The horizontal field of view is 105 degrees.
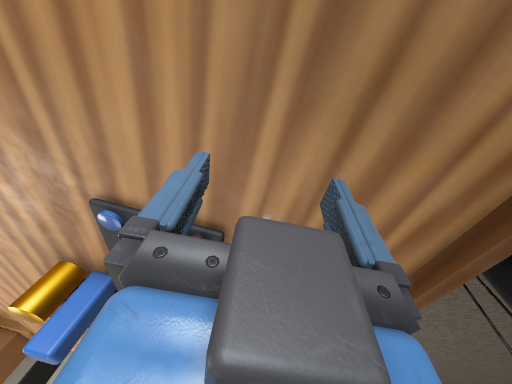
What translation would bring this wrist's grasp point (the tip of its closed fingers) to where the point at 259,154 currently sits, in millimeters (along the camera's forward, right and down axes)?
(27, -7, -26)

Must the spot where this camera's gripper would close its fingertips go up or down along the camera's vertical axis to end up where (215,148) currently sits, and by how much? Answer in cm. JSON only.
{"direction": "up", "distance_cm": 3.2}

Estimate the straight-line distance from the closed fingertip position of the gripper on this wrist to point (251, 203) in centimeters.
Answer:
6.9

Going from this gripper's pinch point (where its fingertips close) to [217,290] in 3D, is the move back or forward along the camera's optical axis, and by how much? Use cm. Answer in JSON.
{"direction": "back", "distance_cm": 9.8}

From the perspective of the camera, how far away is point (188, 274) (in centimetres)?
6.2

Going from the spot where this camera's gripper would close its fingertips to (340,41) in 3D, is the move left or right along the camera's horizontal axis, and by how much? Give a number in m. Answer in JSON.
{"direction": "right", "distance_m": 0.046}

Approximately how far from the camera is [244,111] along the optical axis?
0.164 m

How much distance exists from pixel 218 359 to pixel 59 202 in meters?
0.365

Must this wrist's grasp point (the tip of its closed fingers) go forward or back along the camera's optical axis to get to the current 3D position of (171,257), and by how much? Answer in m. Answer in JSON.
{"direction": "back", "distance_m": 0.092}

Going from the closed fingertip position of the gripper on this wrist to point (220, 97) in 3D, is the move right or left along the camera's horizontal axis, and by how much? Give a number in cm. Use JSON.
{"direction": "left", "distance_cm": 3.9}

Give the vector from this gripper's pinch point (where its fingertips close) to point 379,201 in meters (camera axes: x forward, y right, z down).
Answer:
(0.036, 0.112, 0.019)

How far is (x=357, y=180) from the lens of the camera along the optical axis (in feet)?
0.604

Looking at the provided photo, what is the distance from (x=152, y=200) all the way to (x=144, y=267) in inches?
1.75

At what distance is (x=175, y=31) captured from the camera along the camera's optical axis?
140 millimetres

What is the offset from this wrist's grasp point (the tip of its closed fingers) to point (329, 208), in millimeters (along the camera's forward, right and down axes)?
(-12, 45, 22)

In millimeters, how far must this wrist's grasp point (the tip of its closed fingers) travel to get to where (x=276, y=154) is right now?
36

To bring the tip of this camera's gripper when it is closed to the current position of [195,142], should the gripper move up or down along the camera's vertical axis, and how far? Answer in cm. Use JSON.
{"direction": "up", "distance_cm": 3.8}

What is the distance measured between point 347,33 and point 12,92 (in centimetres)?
29.9

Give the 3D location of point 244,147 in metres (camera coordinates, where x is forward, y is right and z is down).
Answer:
(0.183, -0.011, -0.041)

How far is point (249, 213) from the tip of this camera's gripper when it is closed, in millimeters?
82
